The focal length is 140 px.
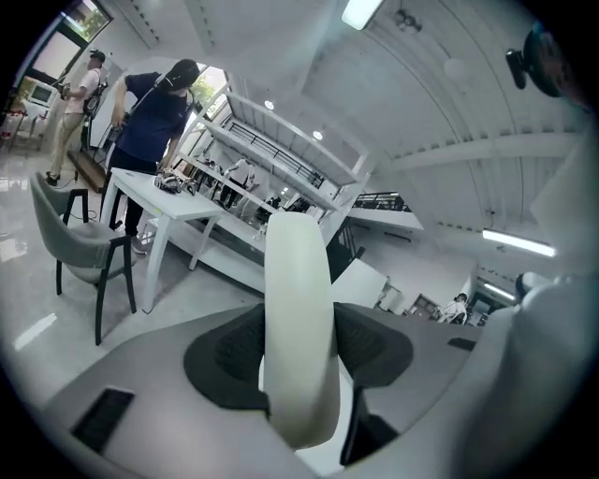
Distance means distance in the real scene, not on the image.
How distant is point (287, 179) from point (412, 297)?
470.0 centimetres

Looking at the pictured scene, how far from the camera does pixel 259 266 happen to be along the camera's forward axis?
82.94 inches

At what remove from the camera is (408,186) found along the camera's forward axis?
2.267 m

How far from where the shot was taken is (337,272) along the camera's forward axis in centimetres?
167.2

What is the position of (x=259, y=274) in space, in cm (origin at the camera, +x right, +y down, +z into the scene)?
(-53.8, 52.5, 188.1)

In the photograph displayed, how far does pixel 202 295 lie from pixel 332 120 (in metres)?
2.759

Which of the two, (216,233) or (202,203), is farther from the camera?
(216,233)

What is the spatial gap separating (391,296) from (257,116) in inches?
206.68

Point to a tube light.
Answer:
[519,243]

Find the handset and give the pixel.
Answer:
(298, 327)

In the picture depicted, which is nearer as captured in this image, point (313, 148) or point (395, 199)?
point (313, 148)

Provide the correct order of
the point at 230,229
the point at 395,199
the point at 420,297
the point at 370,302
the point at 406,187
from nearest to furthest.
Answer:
the point at 370,302, the point at 230,229, the point at 406,187, the point at 420,297, the point at 395,199

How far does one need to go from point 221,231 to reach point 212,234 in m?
0.132

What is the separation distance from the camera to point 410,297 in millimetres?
3461

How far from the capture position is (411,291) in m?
3.522

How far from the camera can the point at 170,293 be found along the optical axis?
2.942 feet

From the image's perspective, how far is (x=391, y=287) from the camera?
3.862m

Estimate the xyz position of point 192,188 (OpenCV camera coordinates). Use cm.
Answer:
(-90.2, -41.0, 100.3)

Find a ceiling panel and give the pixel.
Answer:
(361,11)

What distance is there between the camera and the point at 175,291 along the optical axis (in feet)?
3.105
